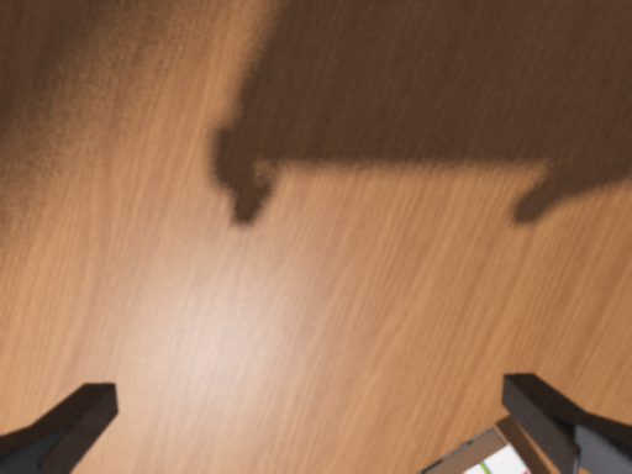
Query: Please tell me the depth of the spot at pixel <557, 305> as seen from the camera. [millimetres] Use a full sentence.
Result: The depth of the spot at pixel <557, 305> is 183 millimetres.
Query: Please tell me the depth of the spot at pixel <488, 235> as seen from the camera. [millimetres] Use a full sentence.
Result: The depth of the spot at pixel <488, 235> is 178 millimetres.
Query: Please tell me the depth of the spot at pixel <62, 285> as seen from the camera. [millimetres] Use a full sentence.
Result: The depth of the spot at pixel <62, 285> is 181 millimetres.
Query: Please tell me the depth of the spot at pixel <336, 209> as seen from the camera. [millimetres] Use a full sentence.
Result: The depth of the spot at pixel <336, 209> is 176 millimetres.
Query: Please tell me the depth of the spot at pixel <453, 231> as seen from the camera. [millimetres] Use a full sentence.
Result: The depth of the spot at pixel <453, 231> is 178 millimetres.
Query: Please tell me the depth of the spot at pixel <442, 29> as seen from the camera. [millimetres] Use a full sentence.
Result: The depth of the spot at pixel <442, 29> is 165 millimetres.
